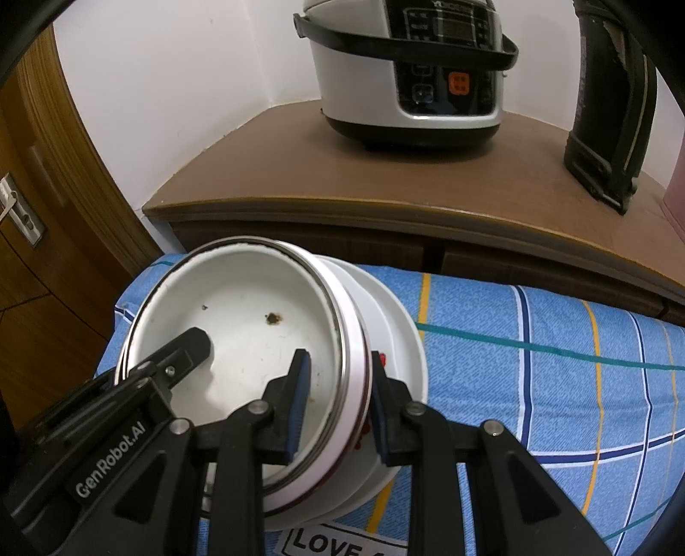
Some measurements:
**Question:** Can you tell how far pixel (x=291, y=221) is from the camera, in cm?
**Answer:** 22.9 centimetres.

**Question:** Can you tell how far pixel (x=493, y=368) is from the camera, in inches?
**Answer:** 5.5 inches.

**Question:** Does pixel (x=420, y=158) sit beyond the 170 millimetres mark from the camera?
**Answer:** Yes.

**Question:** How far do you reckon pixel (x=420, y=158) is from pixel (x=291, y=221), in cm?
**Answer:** 14.0 centimetres.

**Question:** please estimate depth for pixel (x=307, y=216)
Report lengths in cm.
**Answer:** 21.5 centimetres.

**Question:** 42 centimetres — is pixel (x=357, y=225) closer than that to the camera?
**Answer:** Yes.

